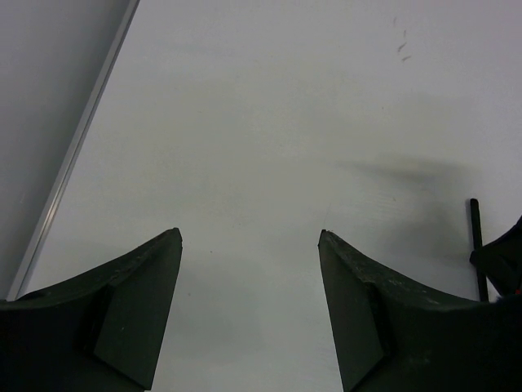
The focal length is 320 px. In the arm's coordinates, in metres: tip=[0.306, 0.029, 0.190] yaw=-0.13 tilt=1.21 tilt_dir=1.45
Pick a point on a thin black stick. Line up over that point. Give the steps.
Thin black stick: pixel (474, 203)
Spot straight below the gripper: (262, 275)
Error right in the picture ≈ 0.224 m
Error up in the picture ≈ 0.069 m
Picture right, in the arm's axes = (cos(yaw), sin(yaw)) = (cos(-0.13), sin(-0.13)) = (0.992, -0.130)
Picture up, in the arm's axes = (-sin(yaw), cos(yaw)) = (0.130, 0.992)
Move = error right · picture right + error up · picture up = 0.224 · (0.992, -0.130) + 0.069 · (0.130, 0.992) = (0.231, 0.039) m
New position = tip + move = (0.306, 0.029) + (0.231, 0.039) = (0.537, 0.068) m
Length of the move = √(0.231² + 0.039²) = 0.234 m
Lined up before the move (within 0.02 m)? 0.234 ≥ 0.02, so no
